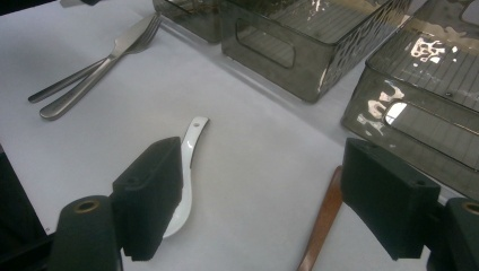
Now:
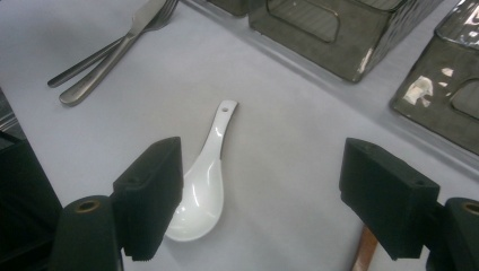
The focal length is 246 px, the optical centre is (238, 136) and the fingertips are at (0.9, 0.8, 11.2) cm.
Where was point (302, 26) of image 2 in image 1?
[266, 54]
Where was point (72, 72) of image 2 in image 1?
[54, 89]
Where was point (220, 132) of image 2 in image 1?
[191, 145]
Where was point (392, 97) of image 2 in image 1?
[343, 115]
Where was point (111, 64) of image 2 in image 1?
[92, 83]
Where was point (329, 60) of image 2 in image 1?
[290, 83]
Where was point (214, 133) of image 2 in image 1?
[185, 146]
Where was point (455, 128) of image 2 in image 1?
[393, 142]
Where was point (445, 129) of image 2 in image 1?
[385, 142]
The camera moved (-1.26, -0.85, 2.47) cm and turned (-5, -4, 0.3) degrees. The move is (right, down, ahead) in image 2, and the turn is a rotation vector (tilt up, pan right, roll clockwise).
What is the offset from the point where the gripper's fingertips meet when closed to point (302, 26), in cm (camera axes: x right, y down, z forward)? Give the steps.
Match in image 1: (266, 54)
Lens distortion: small
With the camera's turn undone = (266, 54) rotated by (5, 4, -0.3) degrees = (284, 28)
Shift in x = 284 - 302 = -18 px
Pixels from centre = 284 - 238 = 46 px
Depth = (focal length * move right - pixels from centre * move ahead) / shift = (246 * (-1.26) - 46 * 2.47) / (-18) = (-309.96 - 113.62) / (-18) = -423.58 / (-18) = 23.5 cm
Right of the camera = (x - centre x) * depth / focal length = (302 - 238) * 23.5 / 246 = 6.1 cm
Down from the camera = (y - centre y) * depth / focal length = (26 - 136) * 23.5 / 246 = -10.5 cm
From the fingertips = (right, down, depth) - fingertips = (6.1, -10.5, 23.5) - (0.9, 0.8, 11.2) = (5.2, -11.3, 12.3) cm
Is that point where the fingertips would close? no
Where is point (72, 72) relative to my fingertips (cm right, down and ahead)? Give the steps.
Match in image 1: (54, 89)
Lens distortion: small
With the camera's turn undone = (54, 89) rotated by (5, 4, -0.3) degrees = (76, 70)
Shift in x = 76 - 72 = 4 px, too small to triangulate
Depth ~ 27.6 cm
Right of the camera ~ -18.8 cm
Down from the camera ~ -7.2 cm
From the fingertips = (right, down, depth) - fingertips = (-18.8, -7.2, 27.6) - (0.9, 0.8, 11.2) = (-19.7, -8.0, 16.4) cm
Is that point where the fingertips would close? no
